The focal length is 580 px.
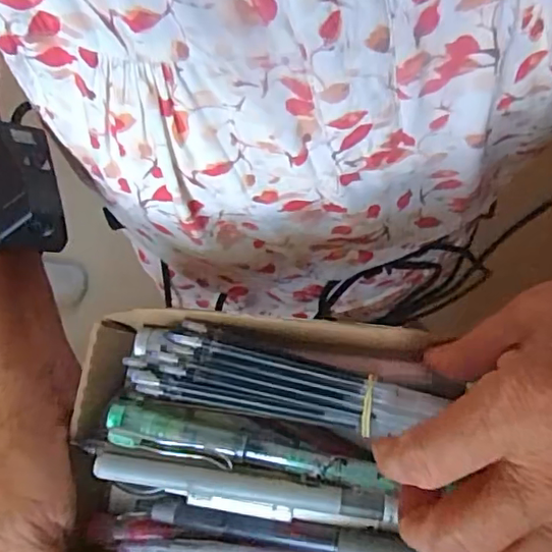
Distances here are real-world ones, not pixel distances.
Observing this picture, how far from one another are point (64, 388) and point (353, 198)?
16.2cm

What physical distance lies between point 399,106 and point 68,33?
0.13 m

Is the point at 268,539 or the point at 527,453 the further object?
the point at 268,539

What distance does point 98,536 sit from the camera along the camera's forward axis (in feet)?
0.83

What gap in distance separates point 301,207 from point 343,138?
0.05 meters

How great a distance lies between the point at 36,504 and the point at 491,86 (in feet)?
0.80

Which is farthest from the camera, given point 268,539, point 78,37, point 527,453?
point 268,539

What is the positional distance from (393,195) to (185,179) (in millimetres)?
107

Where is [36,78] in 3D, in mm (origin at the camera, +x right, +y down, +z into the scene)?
(-96, -79, 233)

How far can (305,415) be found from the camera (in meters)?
0.24

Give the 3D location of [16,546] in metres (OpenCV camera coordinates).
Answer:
(-0.099, 0.104, 0.223)

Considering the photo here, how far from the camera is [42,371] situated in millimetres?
263

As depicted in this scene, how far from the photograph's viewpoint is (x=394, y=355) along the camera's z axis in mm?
249

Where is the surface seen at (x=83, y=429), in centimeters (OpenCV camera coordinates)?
(-8.3, 6.6, 24.9)

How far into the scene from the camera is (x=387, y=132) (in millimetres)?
251

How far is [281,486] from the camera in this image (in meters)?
0.23

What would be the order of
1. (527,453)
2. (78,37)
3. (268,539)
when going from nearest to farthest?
1. (527,453)
2. (78,37)
3. (268,539)

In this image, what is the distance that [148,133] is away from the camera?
23.4cm

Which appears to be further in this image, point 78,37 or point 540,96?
point 540,96

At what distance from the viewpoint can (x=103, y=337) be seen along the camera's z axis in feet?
0.86

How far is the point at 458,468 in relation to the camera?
179 millimetres

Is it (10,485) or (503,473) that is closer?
(503,473)

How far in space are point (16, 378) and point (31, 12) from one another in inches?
5.79
